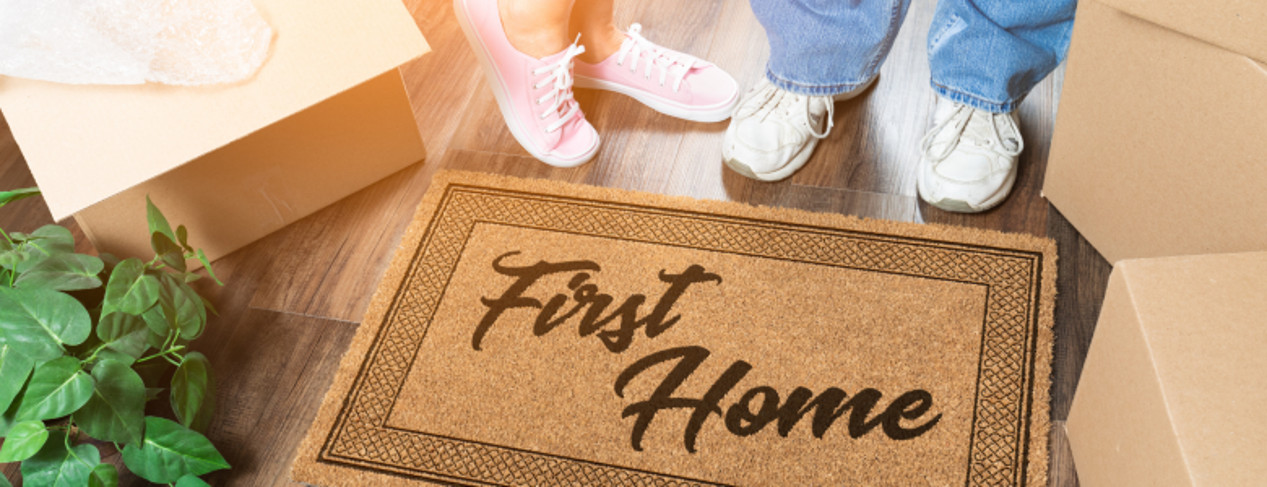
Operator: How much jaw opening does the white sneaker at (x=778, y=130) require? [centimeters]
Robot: 11.5 cm
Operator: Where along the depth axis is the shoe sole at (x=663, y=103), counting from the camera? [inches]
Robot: Maybe 53.5 in.
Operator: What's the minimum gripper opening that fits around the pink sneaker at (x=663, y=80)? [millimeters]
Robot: I'd put it at 81 mm.
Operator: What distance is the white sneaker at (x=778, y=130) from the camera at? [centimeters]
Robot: It's roughly 124.9 cm from the lens.
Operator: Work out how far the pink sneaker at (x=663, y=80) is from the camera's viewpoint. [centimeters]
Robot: It's roughly 135.3 cm from the lens.
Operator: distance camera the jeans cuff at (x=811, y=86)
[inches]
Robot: The jeans cuff at (x=811, y=86) sits about 48.8 in away.
